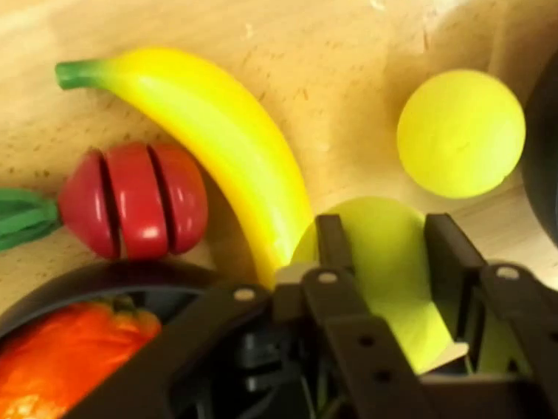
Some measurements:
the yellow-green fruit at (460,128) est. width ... 0.054 m
